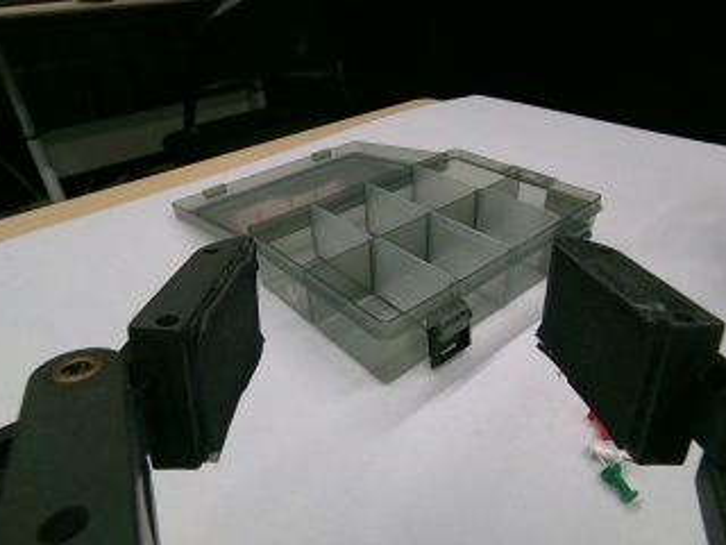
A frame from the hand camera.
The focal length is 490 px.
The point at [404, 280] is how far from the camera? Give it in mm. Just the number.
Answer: 280
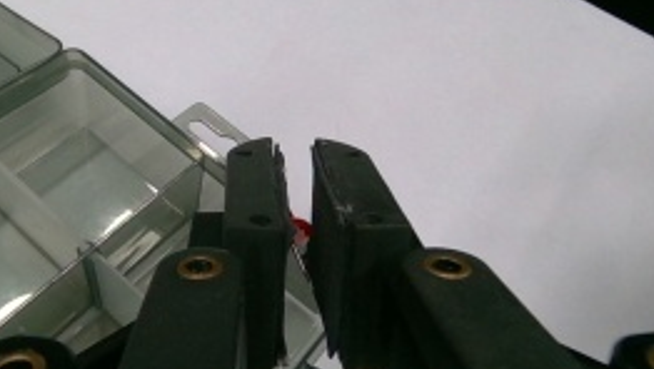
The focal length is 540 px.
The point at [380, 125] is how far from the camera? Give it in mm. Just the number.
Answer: 259
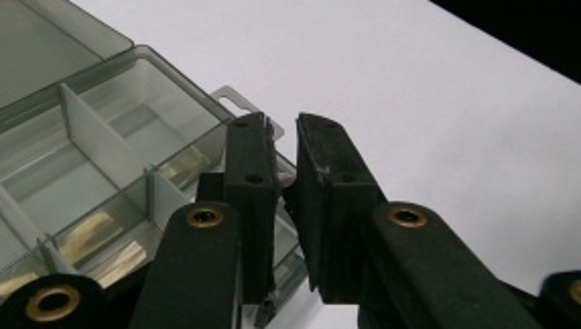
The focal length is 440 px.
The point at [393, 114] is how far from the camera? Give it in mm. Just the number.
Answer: 304
